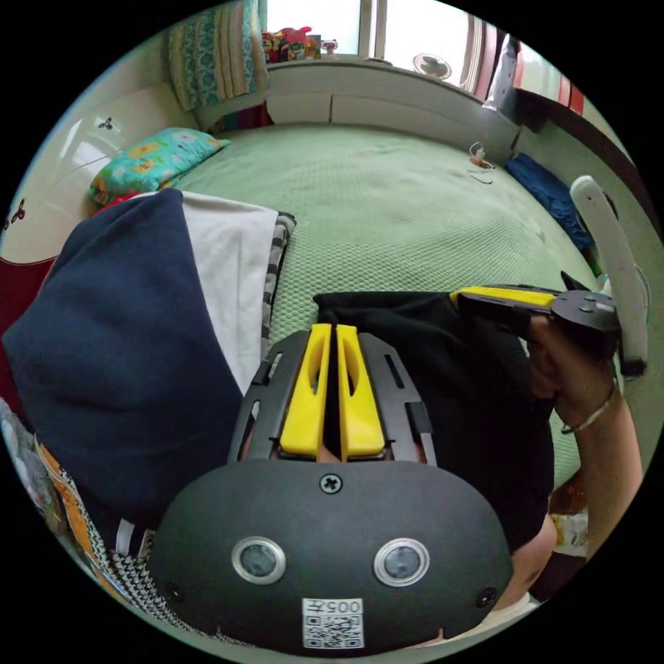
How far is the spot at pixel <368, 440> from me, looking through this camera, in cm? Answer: 6.4 cm.
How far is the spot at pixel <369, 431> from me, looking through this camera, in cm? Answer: 6.7 cm.
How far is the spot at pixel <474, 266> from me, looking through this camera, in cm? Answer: 26.6 cm.
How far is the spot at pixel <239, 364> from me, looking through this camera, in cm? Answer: 15.6 cm.
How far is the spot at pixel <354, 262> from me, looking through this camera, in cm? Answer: 24.8 cm.
